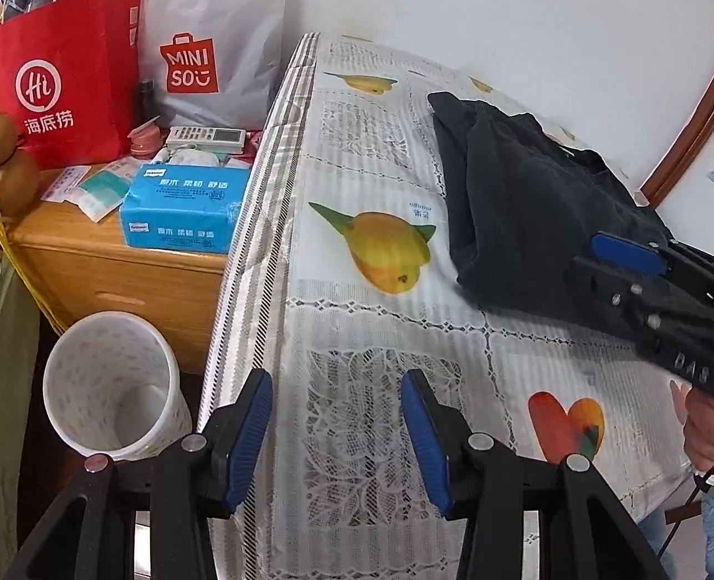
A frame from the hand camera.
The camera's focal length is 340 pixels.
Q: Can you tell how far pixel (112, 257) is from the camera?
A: Somewhere near 339 millimetres.
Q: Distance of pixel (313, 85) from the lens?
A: It's about 308 millimetres away.
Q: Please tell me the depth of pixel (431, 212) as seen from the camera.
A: Pixel (431, 212) sits about 237 millimetres away.
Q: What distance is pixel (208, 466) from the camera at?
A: Roughly 68 millimetres.
